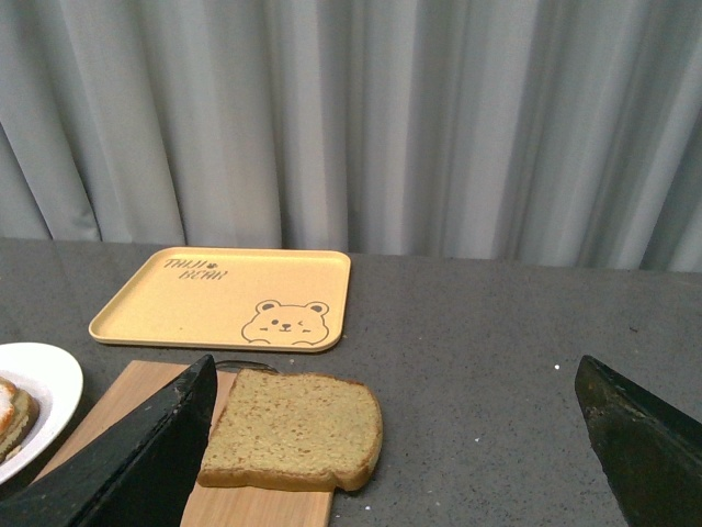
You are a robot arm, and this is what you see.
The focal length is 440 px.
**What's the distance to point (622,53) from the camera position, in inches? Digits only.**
21.1

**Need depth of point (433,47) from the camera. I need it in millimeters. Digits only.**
580

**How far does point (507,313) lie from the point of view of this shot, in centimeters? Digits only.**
57.3

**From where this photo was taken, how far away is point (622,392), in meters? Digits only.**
0.084

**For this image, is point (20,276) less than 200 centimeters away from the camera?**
yep

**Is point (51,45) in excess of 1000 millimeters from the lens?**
nope

